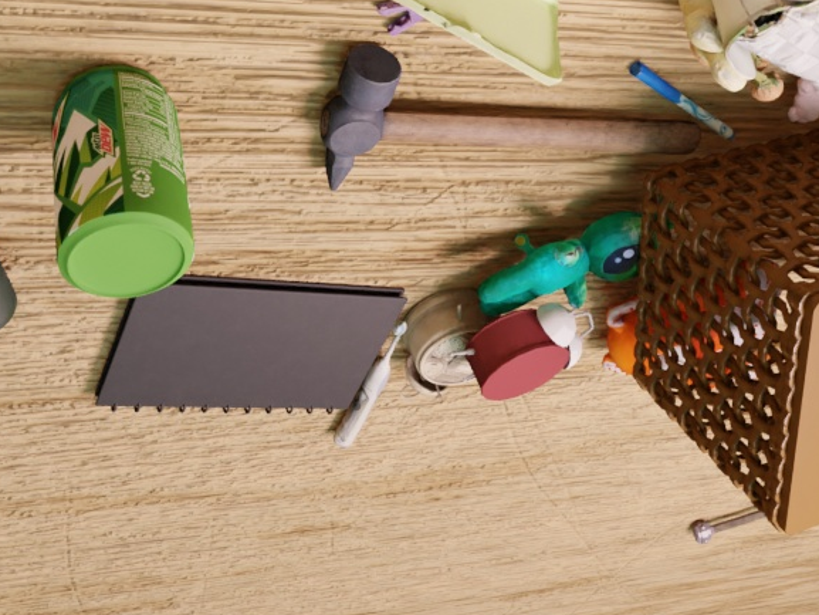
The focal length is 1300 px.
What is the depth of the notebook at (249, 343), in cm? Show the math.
Edge pixels: (114, 341), (381, 347)
Real size across the line of sight ≈ 23.1 cm
Apparent size = √((381 - 114)² + (347 - 341)²) = 267 px
Depth = focal length · real size / apparent size = 1300 · 23.1 / 267 = 112.5 cm
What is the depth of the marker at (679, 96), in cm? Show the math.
Edge pixels: (630, 64), (734, 137)
Real size across the line of sight ≈ 10.4 cm
Apparent size = √((734 - 630)² + (137 - 64)²) = 127 px
Depth = focal length · real size / apparent size = 1300 · 10.4 / 127 = 106.5 cm
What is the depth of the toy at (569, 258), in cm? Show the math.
Edge pixels: (477, 287), (640, 249)
Real size across the line of sight ≈ 14.5 cm
Apparent size = √((640 - 477)² + (287 - 249)²) = 167 px
Depth = focal length · real size / apparent size = 1300 · 14.5 / 167 = 112.9 cm
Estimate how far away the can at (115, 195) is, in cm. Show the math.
Edge pixels: (116, 63), (127, 299)
Real size across the line of sight ≈ 15.5 cm
Apparent size = √((127 - 116)² + (299 - 63)²) = 236 px
Depth = focal length · real size / apparent size = 1300 · 15.5 / 236 = 85.4 cm
